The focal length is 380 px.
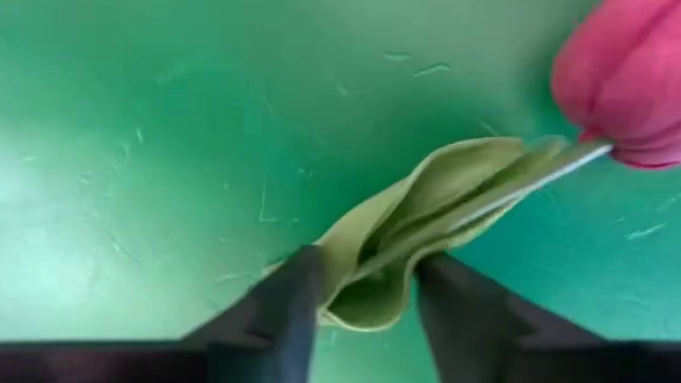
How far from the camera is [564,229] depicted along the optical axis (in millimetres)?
103

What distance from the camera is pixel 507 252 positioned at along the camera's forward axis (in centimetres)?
10.7

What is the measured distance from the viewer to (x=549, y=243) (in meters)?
0.104

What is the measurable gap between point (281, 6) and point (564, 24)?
0.077 meters

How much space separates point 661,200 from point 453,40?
0.219 feet

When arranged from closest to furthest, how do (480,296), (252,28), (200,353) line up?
(200,353), (480,296), (252,28)

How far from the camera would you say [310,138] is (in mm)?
115

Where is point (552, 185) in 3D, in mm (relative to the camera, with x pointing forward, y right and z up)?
(98, 55, 2)

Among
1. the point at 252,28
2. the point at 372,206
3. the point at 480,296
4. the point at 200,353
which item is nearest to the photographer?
the point at 200,353

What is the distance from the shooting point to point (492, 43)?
98 millimetres

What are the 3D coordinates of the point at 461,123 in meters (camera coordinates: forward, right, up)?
(0.104, 0.033, 0.019)

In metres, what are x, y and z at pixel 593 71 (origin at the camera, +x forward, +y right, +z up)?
(0.077, 0.052, 0.025)

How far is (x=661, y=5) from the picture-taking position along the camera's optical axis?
0.231 ft

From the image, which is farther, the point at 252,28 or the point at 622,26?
the point at 252,28

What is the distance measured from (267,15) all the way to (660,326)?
139 mm

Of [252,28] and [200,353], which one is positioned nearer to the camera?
[200,353]

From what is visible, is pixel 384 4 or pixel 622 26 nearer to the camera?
pixel 622 26

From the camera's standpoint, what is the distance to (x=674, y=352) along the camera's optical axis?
35 millimetres

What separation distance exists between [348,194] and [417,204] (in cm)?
2.7

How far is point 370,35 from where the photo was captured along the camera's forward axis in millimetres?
107

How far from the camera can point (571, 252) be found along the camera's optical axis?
0.103m

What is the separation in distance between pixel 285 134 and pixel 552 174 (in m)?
0.074

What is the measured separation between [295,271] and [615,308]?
0.292 feet
